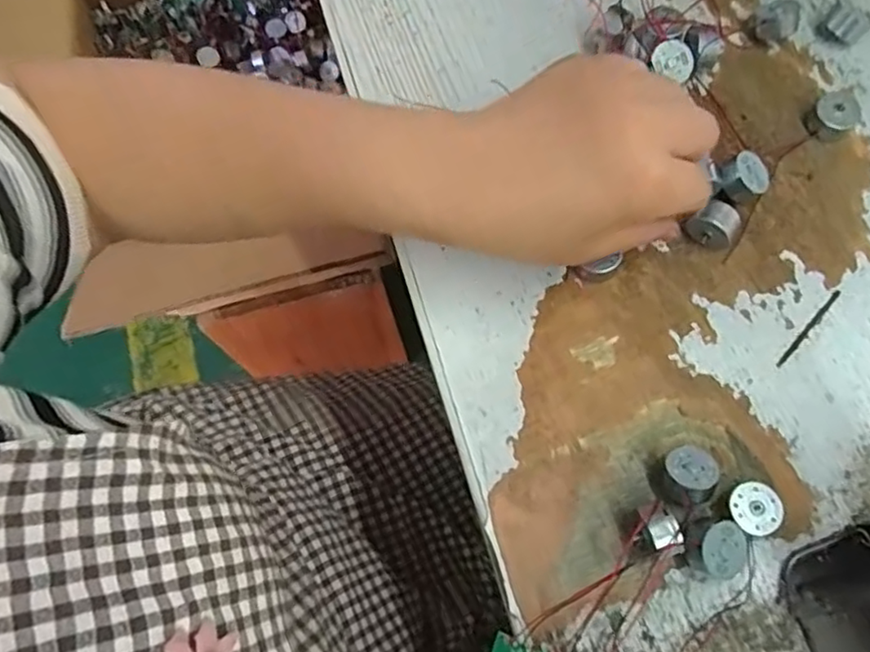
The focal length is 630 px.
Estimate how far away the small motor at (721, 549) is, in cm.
27.1
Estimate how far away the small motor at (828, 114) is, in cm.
34.2
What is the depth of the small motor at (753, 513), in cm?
27.9
